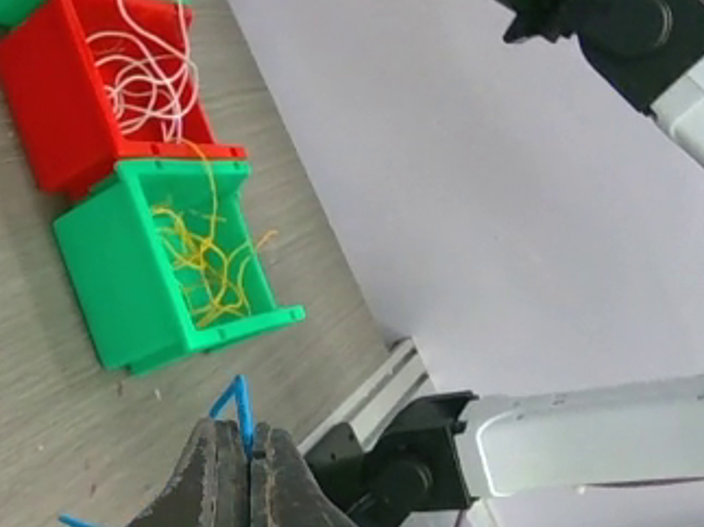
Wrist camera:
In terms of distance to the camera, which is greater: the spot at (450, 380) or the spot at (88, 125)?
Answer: the spot at (450, 380)
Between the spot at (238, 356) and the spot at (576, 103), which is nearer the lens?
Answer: the spot at (238, 356)
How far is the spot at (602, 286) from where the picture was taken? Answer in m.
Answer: 0.853 m
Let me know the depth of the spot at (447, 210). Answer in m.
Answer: 0.885 m
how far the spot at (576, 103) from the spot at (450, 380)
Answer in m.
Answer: 0.314 m
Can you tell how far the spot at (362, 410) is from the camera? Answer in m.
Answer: 0.801 m
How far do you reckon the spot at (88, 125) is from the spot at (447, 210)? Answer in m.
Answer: 0.457 m
